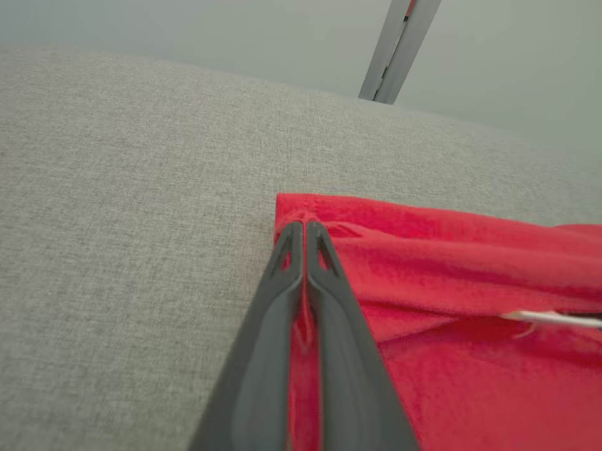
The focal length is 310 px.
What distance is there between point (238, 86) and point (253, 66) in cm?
31.6

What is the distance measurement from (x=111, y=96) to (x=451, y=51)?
1.810 ft

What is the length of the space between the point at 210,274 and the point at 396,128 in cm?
20.1

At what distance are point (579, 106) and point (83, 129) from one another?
0.845m

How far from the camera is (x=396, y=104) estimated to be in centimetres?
59.5

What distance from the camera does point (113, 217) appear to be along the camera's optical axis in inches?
5.43

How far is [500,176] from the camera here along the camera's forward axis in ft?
0.763

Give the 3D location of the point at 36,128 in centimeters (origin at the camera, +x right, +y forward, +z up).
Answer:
(-15.4, 16.6, 5.7)

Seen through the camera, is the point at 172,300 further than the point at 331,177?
No

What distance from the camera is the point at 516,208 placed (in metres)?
0.207

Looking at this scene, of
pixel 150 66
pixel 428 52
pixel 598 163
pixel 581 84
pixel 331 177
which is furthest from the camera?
pixel 581 84

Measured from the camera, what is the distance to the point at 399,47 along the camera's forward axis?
20.36 inches

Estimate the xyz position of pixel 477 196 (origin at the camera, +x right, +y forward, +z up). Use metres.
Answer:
(0.119, 0.206, 0.019)

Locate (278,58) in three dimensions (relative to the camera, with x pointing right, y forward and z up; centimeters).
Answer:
(-3.9, 51.5, 29.0)

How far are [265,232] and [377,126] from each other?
0.512 feet

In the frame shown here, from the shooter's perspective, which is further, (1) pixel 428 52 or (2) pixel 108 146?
(1) pixel 428 52

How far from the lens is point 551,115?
0.622 metres

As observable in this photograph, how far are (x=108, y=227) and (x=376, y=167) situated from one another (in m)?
0.160

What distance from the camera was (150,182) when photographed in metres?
0.156

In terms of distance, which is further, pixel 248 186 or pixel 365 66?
pixel 365 66

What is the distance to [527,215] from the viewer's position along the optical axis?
0.204m

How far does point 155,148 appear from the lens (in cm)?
17.4

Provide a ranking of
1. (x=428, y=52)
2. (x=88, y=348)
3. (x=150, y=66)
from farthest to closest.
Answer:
1. (x=428, y=52)
2. (x=150, y=66)
3. (x=88, y=348)
